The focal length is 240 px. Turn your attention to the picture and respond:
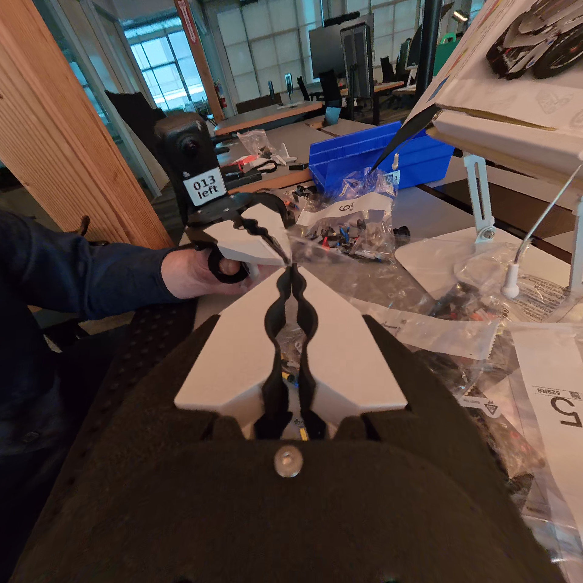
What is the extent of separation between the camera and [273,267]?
25.0 centimetres

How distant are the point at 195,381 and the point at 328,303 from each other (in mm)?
57

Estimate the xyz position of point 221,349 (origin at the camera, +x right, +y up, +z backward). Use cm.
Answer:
(-2.3, -1.9, -7.9)

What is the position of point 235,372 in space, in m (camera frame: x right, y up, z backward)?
(-0.017, -0.024, -0.072)

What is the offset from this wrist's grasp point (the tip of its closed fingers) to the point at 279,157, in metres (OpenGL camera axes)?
(-0.042, 0.460, -0.713)

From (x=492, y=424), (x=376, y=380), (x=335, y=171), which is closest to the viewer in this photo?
(x=376, y=380)

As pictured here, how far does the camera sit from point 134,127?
111.4 centimetres

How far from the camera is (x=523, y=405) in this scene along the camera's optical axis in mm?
180

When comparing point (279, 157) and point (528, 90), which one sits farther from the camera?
point (279, 157)

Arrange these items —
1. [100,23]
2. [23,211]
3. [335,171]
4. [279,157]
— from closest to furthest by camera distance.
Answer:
1. [335,171]
2. [279,157]
3. [23,211]
4. [100,23]

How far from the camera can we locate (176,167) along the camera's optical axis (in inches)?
9.12

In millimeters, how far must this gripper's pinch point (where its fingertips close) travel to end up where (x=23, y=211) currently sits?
3303

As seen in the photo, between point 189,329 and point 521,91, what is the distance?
42.4 centimetres

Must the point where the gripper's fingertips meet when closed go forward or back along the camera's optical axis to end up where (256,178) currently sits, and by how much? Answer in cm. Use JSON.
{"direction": "forward", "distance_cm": 59.5}

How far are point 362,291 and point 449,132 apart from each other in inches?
8.00

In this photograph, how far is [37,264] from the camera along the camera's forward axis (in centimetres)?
33.7

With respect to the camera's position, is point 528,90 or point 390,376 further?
point 528,90

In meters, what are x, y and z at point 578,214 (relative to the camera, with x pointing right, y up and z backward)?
(0.214, 0.058, -0.183)

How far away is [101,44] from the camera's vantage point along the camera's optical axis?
3.57m

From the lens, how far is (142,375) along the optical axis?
0.29 meters

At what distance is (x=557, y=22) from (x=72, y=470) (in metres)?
0.55

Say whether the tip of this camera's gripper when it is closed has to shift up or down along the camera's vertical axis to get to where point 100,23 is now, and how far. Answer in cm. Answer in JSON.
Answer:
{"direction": "up", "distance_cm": 379.0}

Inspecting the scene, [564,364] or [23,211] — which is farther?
[23,211]

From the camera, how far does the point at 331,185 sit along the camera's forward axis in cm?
53.8

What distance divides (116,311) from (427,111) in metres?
0.55

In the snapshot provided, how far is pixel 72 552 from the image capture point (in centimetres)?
3.9

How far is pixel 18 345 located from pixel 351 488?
16.59 inches
